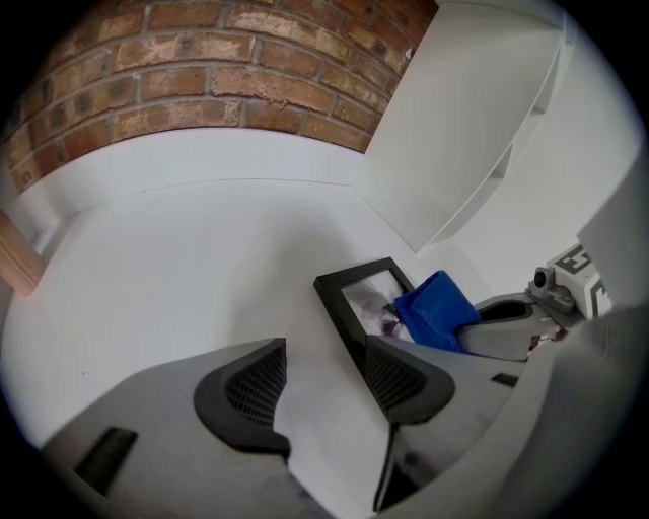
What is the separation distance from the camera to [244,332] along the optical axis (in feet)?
0.304

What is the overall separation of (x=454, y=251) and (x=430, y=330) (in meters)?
0.364

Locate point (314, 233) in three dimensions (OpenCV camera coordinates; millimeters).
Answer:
(-11, -32, 185)

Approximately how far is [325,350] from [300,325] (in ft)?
0.086

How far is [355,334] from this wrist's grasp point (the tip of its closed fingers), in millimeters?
17

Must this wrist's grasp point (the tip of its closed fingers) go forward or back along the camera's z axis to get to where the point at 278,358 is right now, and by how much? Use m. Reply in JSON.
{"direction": "back", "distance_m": 0.035}

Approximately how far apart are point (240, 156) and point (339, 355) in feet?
0.933

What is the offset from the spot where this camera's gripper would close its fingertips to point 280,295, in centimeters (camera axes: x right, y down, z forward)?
(-4.3, -2.4, 1.0)

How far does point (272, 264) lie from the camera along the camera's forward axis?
13.7 centimetres

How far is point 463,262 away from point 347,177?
1.265 ft

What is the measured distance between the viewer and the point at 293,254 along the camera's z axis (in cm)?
15.2

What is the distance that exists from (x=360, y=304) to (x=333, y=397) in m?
0.078

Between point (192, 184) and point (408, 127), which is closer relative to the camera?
point (192, 184)

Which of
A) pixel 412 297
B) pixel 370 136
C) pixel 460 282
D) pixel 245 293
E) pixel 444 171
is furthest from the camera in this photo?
pixel 370 136

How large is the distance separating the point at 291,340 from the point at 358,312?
0.197 ft

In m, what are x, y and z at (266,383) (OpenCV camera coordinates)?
(-0.028, 0.061, 0.060)

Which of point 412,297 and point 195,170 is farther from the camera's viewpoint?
point 195,170

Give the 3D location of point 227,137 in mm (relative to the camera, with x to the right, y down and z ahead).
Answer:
(-138, -175, 163)

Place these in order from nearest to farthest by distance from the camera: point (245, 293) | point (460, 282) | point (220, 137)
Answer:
point (245, 293) < point (220, 137) < point (460, 282)

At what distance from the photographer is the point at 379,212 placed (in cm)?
29.7

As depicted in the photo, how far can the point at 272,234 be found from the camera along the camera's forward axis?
160mm

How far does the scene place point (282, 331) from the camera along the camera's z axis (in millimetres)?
102

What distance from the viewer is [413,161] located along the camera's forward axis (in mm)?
218

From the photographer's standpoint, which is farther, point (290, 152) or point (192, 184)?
point (290, 152)

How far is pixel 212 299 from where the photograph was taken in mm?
97

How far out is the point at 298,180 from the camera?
10.71 inches

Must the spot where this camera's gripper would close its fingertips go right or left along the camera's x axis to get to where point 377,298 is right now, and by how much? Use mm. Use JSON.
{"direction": "right", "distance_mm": 45}
